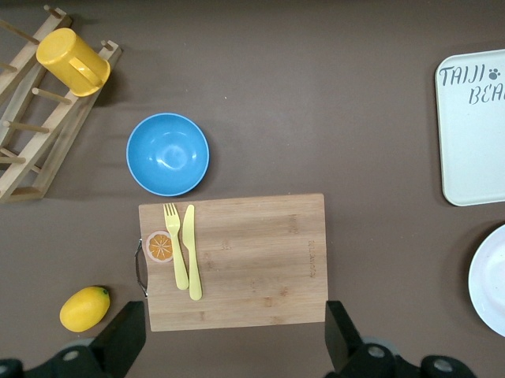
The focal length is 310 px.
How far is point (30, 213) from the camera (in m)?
0.556
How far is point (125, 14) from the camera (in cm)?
52.7
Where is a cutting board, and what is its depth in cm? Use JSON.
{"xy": [262, 244], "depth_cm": 54.6}
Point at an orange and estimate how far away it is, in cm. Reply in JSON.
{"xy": [158, 243], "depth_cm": 54.4}
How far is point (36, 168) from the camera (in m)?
0.534
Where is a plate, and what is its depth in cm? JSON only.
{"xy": [486, 277], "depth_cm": 55.1}
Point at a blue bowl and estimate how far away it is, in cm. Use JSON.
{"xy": [167, 147], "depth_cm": 53.2}
